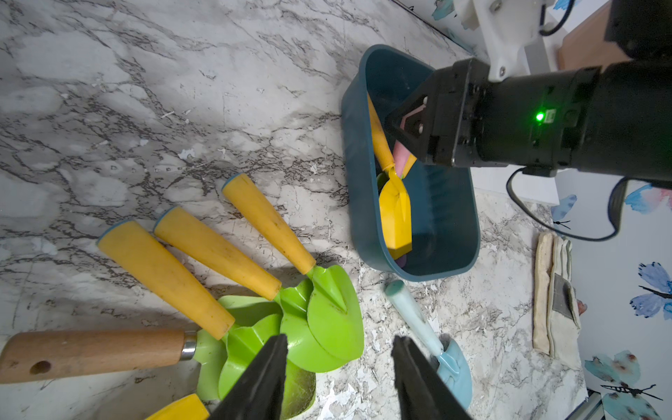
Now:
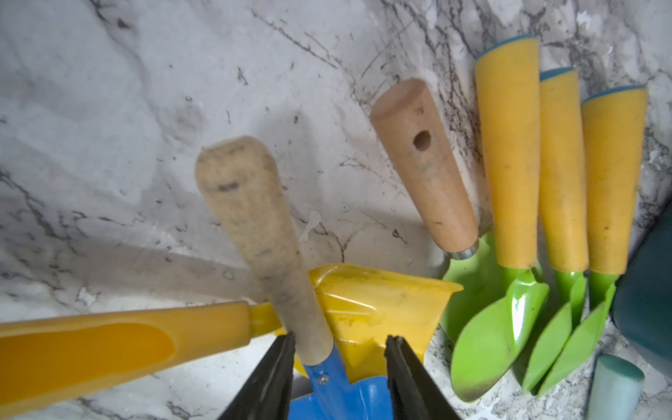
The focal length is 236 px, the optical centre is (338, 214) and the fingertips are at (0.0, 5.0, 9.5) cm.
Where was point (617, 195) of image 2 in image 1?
[272, 234]
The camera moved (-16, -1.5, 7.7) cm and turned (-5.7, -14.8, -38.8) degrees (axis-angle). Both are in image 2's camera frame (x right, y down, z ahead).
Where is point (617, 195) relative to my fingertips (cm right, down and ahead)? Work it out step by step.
Match in image 1: (272, 234)
Lens distortion: small
Without the rotation = (272, 234) rotated by (5.7, 14.8, 38.8) degrees = (340, 187)
Parallax in x = 340 - 617 = -277 px
Pixels from centre = 340 - 338 = 2 px
Depth = (focal length * move right - pixels from centre * move ahead) / parallax = (236 * (-16) - 2 * 7.7) / (-277) = (-3776 - 15.4) / (-277) = -3791.4 / (-277) = 13.7 cm
Right of the camera = (x - centre x) * depth / focal length = (617 - 338) * 13.7 / 236 = 16.2 cm
Down from the camera = (y - centre y) * depth / focal length = (195 - 214) * 13.7 / 236 = -1.1 cm
From the fingertips = (right, down, depth) - fingertips = (16.2, -1.1, 13.7) - (0.0, 5.0, 9.5) = (16.2, -6.1, 4.2) cm
Between the fingers? no
